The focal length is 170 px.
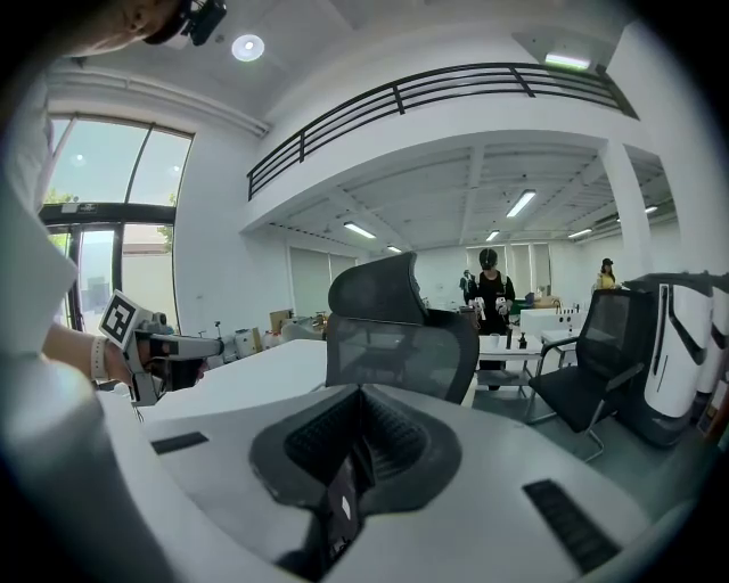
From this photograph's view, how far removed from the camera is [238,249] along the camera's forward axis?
2637 mm

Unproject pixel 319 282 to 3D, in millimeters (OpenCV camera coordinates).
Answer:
(-1270, -395, 4602)

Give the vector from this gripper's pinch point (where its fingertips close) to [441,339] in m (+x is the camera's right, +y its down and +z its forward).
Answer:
(0.153, 0.029, 0.205)

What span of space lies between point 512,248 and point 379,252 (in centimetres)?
411.0

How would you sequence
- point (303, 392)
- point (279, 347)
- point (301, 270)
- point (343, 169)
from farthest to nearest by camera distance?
point (301, 270) > point (343, 169) > point (279, 347) > point (303, 392)

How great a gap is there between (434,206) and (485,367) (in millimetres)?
2936

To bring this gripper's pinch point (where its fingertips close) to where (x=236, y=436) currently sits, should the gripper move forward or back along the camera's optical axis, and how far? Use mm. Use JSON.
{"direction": "back", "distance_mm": 58}

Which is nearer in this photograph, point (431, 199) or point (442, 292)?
point (431, 199)

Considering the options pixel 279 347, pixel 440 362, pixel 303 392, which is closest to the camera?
pixel 440 362

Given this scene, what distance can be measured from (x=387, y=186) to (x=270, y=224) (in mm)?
2503

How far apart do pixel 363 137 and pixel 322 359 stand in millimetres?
2047

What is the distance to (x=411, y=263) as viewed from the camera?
1.069 ft

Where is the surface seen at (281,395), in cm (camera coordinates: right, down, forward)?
(-28.2, 33.1, 49.7)

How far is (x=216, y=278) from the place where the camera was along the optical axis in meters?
2.321

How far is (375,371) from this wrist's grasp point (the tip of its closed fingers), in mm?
376

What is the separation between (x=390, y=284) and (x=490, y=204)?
12.484 ft

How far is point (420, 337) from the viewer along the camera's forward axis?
0.350m

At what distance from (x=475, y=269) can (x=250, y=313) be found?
6.065 m

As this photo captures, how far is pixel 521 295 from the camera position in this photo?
13.720ft

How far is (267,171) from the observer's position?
2381mm

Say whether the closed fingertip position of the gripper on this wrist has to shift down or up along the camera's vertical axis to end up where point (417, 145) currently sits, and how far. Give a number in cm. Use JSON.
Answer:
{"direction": "up", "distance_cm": 140.7}

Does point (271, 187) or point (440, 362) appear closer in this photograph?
point (440, 362)

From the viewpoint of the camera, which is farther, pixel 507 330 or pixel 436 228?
pixel 436 228

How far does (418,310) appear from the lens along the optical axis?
30.6 centimetres

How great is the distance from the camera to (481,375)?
53.11 inches

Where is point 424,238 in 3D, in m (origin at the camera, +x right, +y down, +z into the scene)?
(1.807, -1.820, 4.994)

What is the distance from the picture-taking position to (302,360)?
802mm
